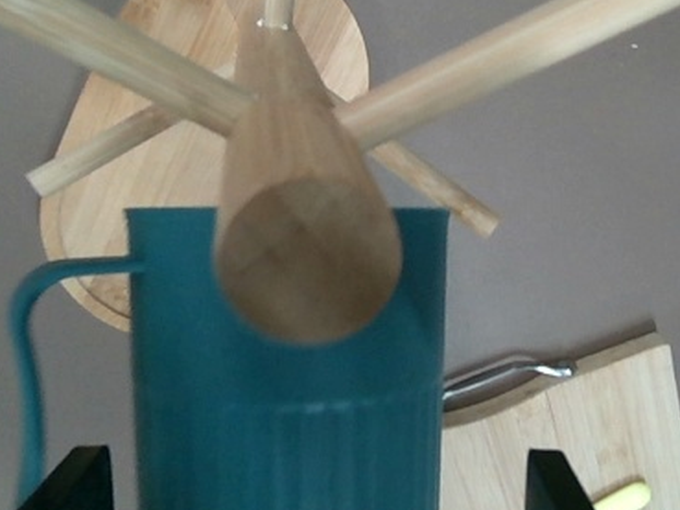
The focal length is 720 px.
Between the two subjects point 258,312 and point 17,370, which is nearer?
point 258,312

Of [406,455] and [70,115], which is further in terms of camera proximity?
[70,115]

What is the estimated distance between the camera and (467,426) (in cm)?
45.4

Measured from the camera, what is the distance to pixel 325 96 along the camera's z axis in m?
0.150

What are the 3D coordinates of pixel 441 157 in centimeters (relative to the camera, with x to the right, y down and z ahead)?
(5.7, -5.5, 39.7)

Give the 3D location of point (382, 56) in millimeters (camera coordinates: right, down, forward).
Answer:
(22, -105, 371)

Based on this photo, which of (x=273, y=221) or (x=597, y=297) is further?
(x=597, y=297)

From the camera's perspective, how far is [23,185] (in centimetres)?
37.6

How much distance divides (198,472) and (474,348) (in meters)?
0.341

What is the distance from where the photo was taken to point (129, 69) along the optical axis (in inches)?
5.35

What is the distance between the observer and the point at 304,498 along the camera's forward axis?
0.125m

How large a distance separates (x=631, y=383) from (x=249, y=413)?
398mm

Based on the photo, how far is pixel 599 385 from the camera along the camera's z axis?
1.495ft

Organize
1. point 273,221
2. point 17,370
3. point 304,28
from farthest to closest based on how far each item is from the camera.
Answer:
point 17,370 → point 304,28 → point 273,221

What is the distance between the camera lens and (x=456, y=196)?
0.222m

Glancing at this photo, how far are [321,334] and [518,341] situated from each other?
0.377 m

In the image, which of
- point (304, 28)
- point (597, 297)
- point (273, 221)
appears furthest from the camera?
point (597, 297)

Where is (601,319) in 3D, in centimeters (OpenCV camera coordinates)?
(16.8, 4.1, 45.4)

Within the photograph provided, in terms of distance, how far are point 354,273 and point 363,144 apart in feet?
0.116

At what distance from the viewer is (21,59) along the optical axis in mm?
351

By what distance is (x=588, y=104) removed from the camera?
1.298ft

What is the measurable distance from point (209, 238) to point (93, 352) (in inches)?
13.06

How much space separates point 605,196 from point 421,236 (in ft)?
1.083
